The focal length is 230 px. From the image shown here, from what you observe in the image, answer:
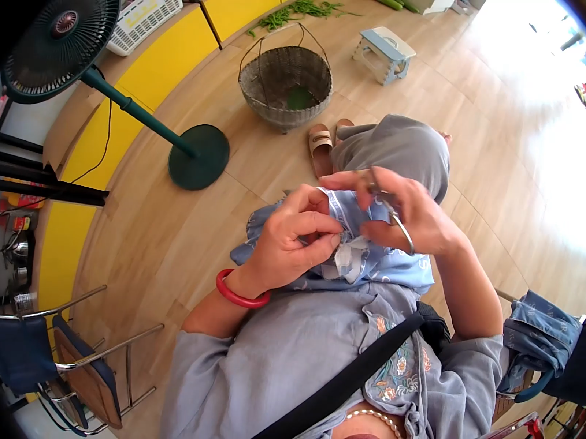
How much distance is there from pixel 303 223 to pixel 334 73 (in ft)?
3.411

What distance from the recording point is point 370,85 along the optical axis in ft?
2.984

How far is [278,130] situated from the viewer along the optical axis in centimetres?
89.0

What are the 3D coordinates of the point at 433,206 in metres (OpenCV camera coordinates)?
(0.127, -0.013, 0.175)

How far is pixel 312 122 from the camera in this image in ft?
2.975

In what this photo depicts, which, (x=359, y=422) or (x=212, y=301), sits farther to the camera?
(x=212, y=301)

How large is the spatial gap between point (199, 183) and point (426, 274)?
2.879 feet

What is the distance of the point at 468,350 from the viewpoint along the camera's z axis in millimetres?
194

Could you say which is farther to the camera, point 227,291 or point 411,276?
point 411,276

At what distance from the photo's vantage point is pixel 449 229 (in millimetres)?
179

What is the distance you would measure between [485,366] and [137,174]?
1.351 metres

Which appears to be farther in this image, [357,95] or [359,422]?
[357,95]

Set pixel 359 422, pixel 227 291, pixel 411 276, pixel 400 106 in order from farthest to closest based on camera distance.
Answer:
pixel 400 106
pixel 411 276
pixel 227 291
pixel 359 422

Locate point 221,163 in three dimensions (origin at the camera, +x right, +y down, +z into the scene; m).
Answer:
(-0.304, -0.242, 0.902)

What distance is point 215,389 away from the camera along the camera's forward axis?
0.177 metres

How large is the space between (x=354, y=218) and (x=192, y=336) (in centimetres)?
28.3

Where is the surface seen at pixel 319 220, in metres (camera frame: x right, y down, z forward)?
(0.026, 0.001, 0.213)

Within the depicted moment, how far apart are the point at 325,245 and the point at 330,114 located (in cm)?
84.5

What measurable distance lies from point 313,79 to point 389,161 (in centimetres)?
78.4

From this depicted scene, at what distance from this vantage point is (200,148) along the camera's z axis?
86.1 cm

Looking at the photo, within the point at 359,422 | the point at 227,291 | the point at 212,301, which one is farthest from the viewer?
the point at 212,301

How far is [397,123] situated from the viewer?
339mm

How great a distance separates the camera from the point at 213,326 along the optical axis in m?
0.283
